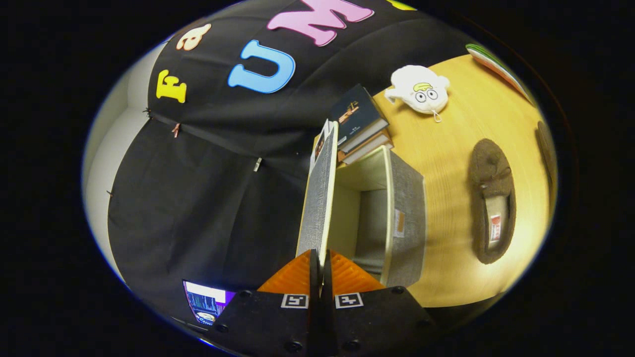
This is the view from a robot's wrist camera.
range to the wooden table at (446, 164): 11.5 inches.
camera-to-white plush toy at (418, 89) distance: 11.3 inches.
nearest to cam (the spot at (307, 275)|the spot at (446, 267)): The spot at (307, 275).
